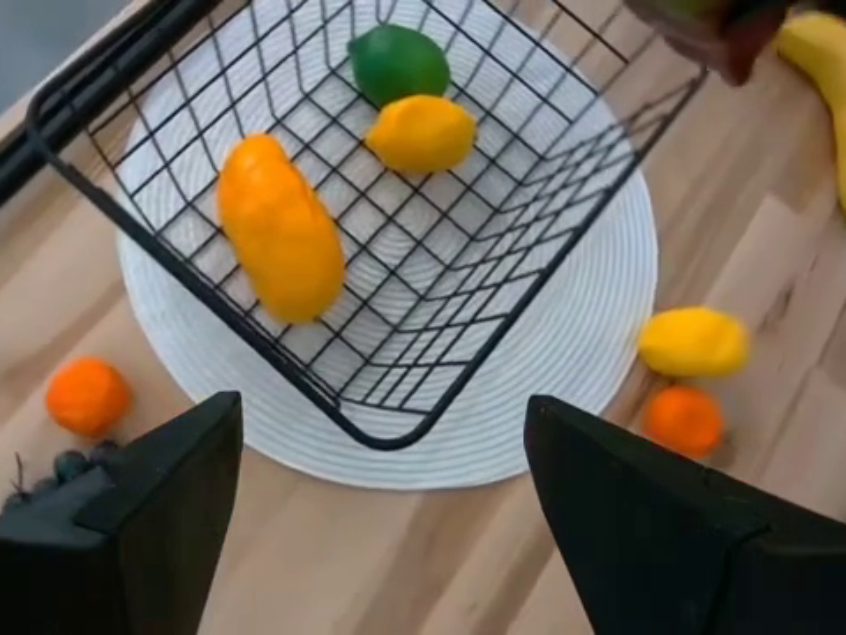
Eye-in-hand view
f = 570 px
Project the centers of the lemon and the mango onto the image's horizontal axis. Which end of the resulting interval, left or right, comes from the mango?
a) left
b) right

a)

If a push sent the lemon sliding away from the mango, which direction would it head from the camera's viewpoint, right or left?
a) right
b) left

a)

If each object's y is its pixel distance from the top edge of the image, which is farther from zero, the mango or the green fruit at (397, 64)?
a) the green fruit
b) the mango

b)

